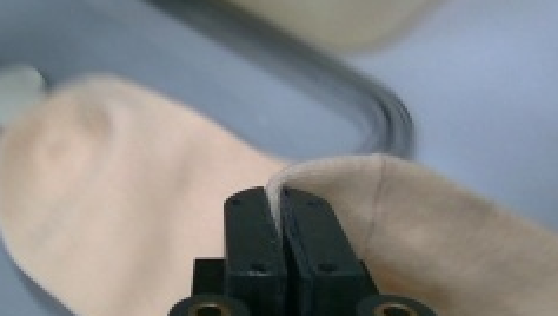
The depth of point x=257, y=281 is 7.5 cm.
The distance from the camera to the small pale disc at x=8, y=95 is 21.8 cm.
From where the picture was taken, the sock at x=109, y=187 is about 16.5 cm away.
The Euclidean distance from the small pale disc at x=8, y=95 to the sock at x=109, y=187 measures 9.1 cm.
